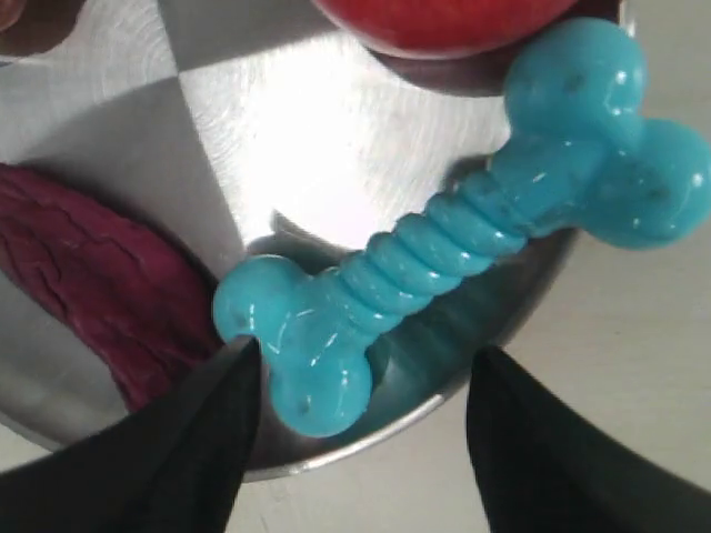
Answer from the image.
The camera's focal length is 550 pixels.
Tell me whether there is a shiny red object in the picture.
Yes, there is a shiny red object in the picture.
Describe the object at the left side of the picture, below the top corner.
It is a long, dark magenta object with a wrinkled surface.
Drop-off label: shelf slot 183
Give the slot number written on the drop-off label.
The slot number is 183.
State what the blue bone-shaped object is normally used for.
It is normally used as a toy for a dog to chew and play with.
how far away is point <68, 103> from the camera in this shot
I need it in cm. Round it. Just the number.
18
